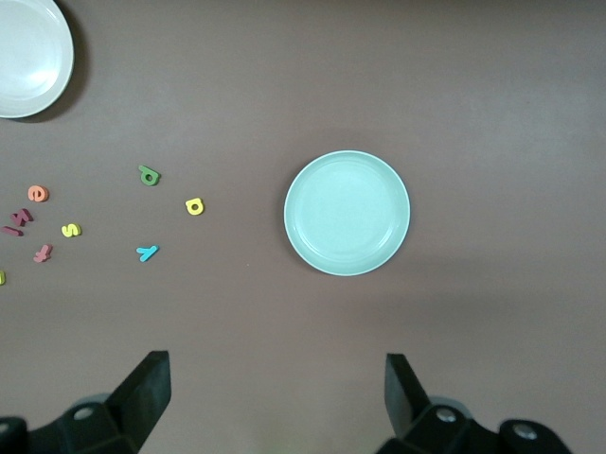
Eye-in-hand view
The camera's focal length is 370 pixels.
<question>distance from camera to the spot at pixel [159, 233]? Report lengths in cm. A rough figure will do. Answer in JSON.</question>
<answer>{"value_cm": 60}</answer>
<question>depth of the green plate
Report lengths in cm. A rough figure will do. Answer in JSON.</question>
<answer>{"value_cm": 59}</answer>
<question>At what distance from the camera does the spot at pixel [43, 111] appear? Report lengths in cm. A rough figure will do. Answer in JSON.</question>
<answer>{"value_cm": 56}</answer>
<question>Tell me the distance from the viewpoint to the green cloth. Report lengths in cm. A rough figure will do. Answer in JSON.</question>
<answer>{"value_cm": null}</answer>
